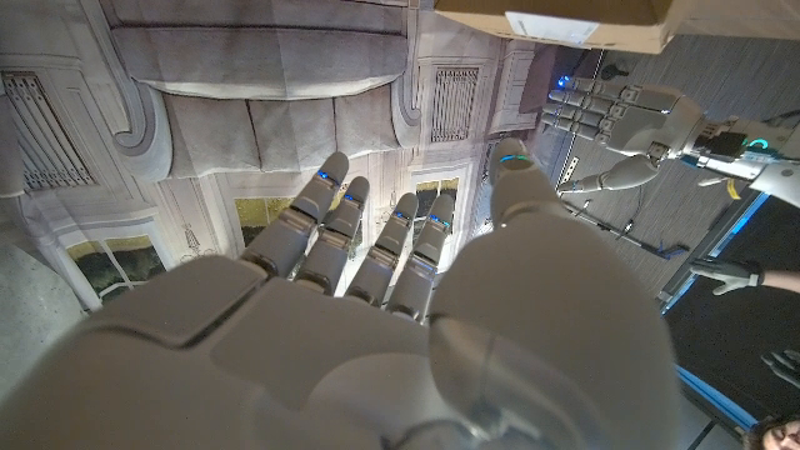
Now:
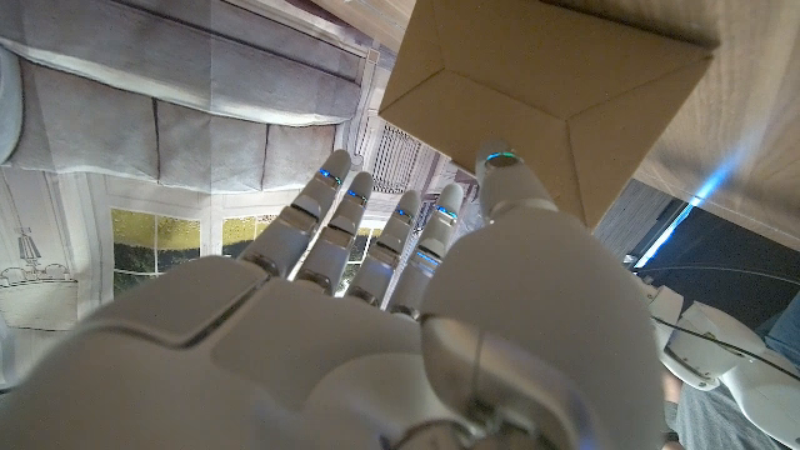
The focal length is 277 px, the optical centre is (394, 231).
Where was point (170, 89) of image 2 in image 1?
[255, 88]
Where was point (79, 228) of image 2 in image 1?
[218, 218]
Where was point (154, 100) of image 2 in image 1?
[246, 101]
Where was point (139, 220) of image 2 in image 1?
[254, 205]
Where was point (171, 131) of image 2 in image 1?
[263, 124]
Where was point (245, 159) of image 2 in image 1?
[320, 135]
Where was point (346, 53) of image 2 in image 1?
[388, 7]
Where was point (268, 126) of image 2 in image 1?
[333, 100]
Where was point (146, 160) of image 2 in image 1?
[250, 154]
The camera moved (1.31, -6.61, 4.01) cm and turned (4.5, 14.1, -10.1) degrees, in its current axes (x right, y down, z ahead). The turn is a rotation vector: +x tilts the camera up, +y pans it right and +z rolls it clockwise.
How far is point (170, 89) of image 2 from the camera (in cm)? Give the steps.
In image 1: (255, 88)
Lens distortion: small, but non-square pixels can throw off triangulation
Estimated depth ≈ 48.5 cm
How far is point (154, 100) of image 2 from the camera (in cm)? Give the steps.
In image 1: (246, 101)
Lens distortion: small, but non-square pixels can throw off triangulation
Estimated depth ≈ 49.1 cm
